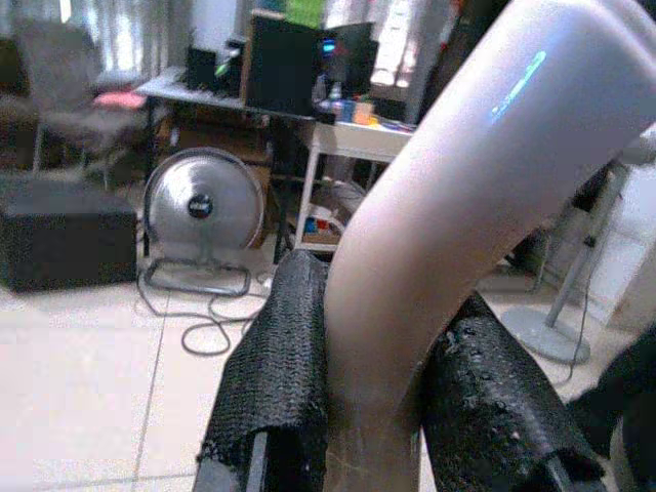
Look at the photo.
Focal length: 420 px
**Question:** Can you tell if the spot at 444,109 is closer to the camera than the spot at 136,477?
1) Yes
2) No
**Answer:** 1

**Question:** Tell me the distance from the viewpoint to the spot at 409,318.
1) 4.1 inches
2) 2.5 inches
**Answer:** 2

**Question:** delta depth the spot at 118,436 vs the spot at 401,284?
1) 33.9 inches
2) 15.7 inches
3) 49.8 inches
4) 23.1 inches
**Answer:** 1

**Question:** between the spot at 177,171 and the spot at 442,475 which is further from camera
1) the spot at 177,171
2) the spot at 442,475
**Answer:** 1

